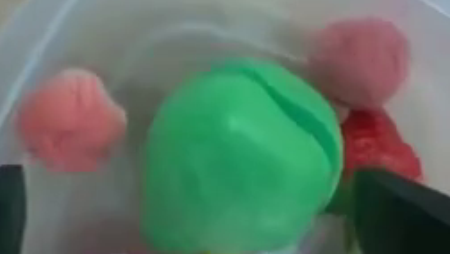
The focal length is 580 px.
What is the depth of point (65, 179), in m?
0.185
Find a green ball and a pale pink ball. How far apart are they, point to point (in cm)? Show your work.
Green ball: pixel (243, 140), depth ≈ 14.0 cm
Pale pink ball: pixel (72, 120), depth ≈ 14.4 cm
Difference across the image ≈ 4.2 cm
Depth difference = 14.4 - 14.0 = 0.4 cm
Distance = sqrt(difference across the image^2 + depth difference^2) = sqrt(4.2^2 + 0.4^2) = 4.2 cm
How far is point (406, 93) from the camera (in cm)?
20.3
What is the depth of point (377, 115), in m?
0.173
